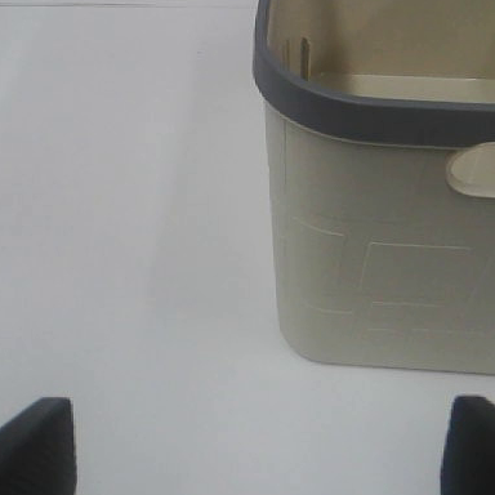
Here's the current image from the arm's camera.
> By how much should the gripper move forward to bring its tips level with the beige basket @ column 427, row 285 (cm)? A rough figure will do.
20 cm.
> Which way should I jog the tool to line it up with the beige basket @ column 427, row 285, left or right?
Right.
